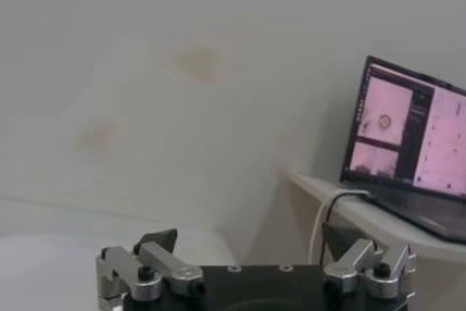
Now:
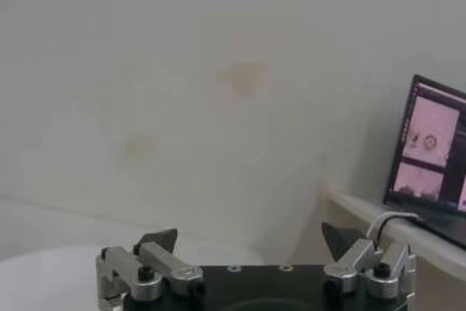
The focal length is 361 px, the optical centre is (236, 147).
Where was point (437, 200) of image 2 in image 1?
[392, 178]
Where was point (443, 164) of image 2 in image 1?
[398, 143]
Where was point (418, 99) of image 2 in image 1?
[372, 79]
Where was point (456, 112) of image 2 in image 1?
[410, 91]
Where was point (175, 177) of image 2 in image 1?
[135, 164]
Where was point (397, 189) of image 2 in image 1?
[353, 168]
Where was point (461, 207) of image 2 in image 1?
[415, 183]
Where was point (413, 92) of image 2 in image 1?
[366, 73]
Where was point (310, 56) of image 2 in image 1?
[265, 39]
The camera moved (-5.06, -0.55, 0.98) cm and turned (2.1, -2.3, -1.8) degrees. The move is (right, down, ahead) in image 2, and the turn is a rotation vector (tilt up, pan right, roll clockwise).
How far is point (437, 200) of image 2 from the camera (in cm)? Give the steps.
In image 1: (392, 178)
Lens distortion: small
Without the rotation = (392, 178) rotated by (-2.1, 2.3, 1.8) degrees = (409, 197)
Disparity in x = 409 - 437 = -28 px
Pixels from centre = 409 - 236 = 173 px
Depth = (focal length × move right - pixels from centre × move ahead) / disparity = (361 × (-5.06) - 173 × 0.98) / (-28) = (-1826.66 - 169.54) / (-28) = -1996.2 / (-28) = 71.3 cm
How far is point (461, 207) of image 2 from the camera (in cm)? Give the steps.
In image 1: (415, 183)
Lens distortion: small
Without the rotation = (415, 183) rotated by (-2.1, 2.3, 1.8) degrees = (433, 203)
Disparity in x = 433 - 461 = -28 px
Pixels from centre = 433 - 236 = 197 px
Depth = (focal length × move right - pixels from centre × move ahead) / disparity = (361 × (-5.06) - 197 × 0.98) / (-28) = (-1826.66 - 193.06) / (-28) = -2019.72 / (-28) = 72.1 cm
